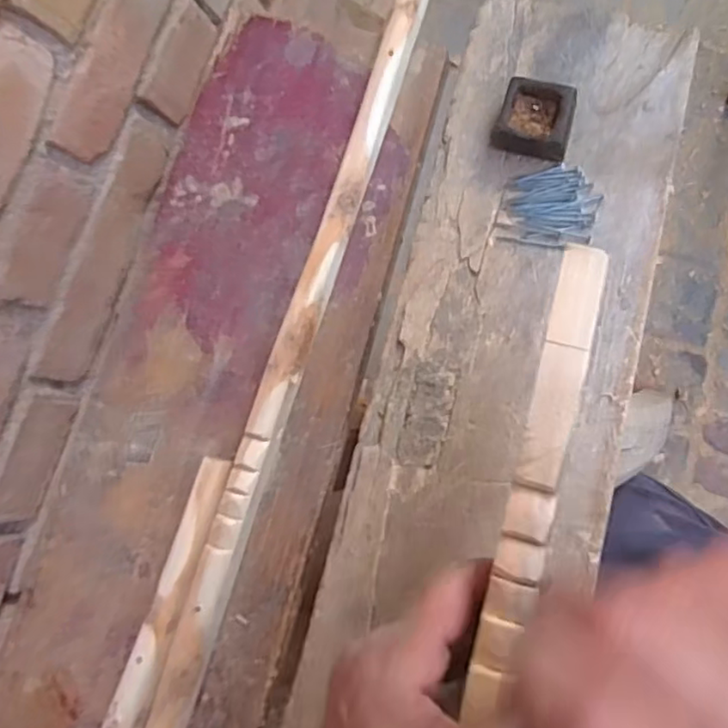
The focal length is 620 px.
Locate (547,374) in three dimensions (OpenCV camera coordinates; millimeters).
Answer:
(79, 3, 249)

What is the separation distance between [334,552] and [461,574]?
0.512 ft

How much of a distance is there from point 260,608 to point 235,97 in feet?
1.200

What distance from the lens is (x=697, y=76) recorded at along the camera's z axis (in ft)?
2.748

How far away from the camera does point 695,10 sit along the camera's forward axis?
83.9 cm

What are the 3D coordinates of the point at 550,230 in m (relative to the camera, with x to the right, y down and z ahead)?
(0.129, -0.092, 0.393)

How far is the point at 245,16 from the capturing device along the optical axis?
0.493 m

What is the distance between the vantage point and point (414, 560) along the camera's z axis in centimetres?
40.4

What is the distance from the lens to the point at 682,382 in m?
0.802

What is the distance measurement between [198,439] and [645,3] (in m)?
0.935

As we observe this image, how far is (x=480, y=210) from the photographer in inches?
16.27

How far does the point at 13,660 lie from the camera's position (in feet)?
1.585

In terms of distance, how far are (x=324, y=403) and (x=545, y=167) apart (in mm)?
225

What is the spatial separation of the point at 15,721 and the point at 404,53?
51.6cm

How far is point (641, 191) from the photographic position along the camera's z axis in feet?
1.227

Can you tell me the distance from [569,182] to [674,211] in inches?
21.49

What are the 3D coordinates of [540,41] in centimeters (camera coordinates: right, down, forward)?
(13.1, -23.9, 41.2)

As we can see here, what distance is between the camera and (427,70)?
44.5 cm

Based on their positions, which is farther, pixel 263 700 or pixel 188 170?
pixel 188 170
